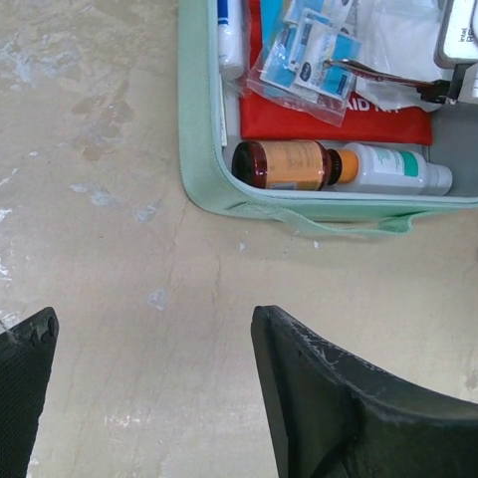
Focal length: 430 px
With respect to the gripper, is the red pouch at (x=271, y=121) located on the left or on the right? Right
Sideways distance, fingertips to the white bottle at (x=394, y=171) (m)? 0.179 m right
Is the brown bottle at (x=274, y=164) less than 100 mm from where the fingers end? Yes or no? No
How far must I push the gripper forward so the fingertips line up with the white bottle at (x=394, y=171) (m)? 0.197 m
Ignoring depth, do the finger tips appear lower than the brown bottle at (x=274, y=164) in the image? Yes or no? Yes
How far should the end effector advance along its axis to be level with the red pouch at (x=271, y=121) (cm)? 23.7 cm
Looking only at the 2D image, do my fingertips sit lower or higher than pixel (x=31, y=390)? Higher
